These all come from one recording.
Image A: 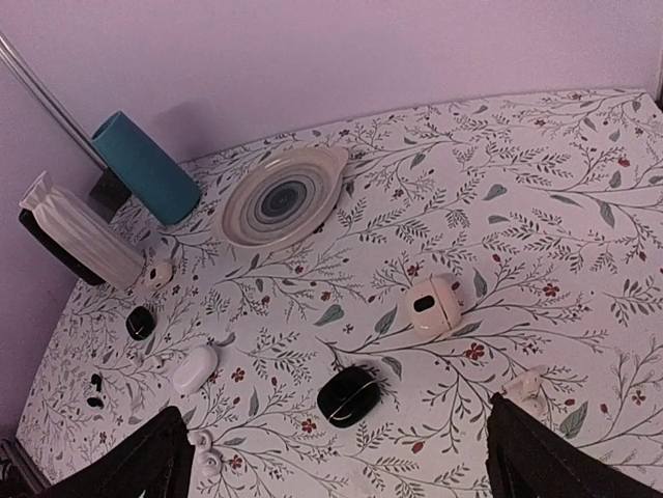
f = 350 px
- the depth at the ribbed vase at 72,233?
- about 44.3cm
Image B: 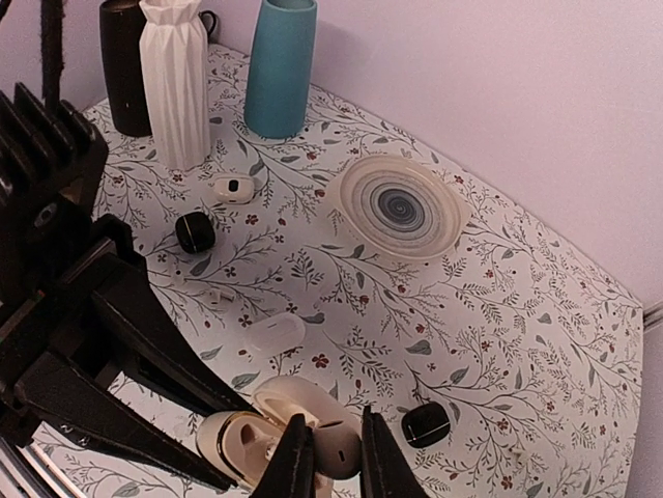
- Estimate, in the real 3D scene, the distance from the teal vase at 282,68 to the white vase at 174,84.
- about 14.6cm
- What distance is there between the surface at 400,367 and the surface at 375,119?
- about 43.7cm
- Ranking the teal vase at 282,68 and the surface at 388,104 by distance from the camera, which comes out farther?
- the surface at 388,104
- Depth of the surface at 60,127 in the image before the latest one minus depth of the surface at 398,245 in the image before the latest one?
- about 29.4cm
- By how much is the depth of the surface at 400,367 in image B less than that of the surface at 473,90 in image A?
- 8.5cm
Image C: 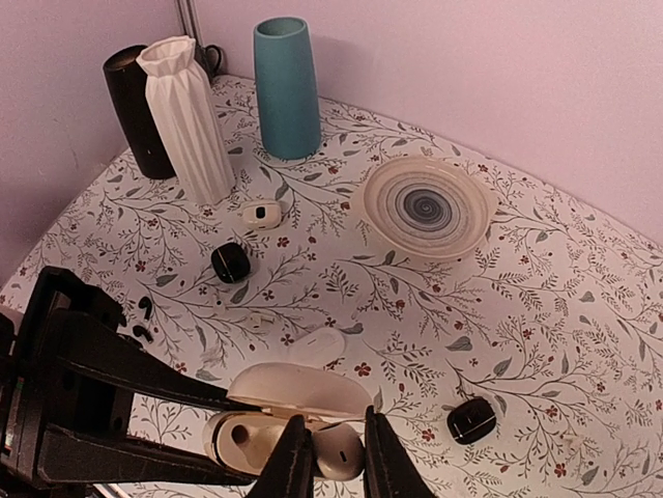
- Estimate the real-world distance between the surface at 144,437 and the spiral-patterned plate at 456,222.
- about 48.7cm
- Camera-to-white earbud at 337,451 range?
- about 7.8cm
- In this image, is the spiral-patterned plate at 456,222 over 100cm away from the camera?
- no
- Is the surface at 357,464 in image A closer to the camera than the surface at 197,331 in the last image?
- yes
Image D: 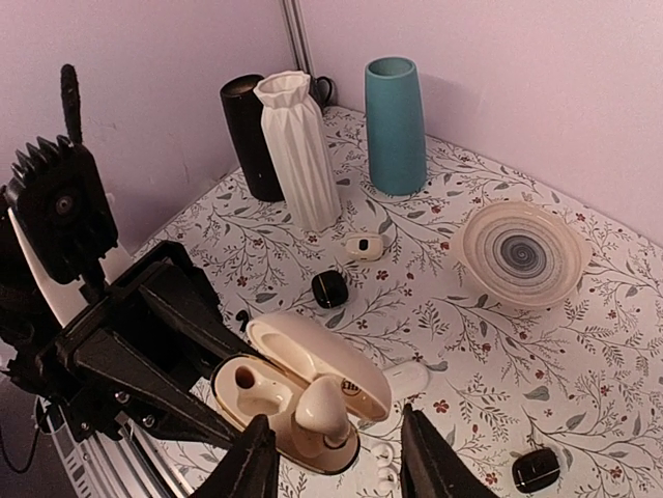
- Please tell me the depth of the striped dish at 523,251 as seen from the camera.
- about 45.9cm
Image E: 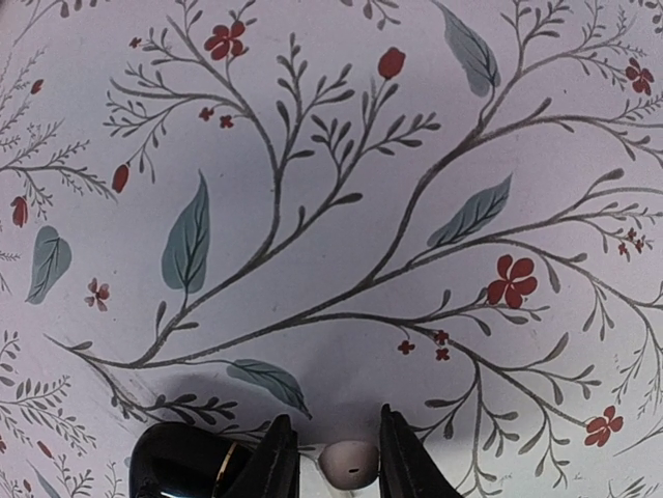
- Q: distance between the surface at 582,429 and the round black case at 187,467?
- about 12.9cm
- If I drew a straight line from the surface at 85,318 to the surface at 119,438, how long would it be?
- about 4.6cm
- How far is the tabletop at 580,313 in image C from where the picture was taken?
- about 40.8cm
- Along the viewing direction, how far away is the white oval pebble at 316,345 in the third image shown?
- about 36.8cm
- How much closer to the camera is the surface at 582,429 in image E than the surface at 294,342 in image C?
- 30.1cm
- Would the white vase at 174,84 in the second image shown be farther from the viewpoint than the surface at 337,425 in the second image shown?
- yes
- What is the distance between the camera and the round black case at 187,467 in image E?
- about 7.8cm
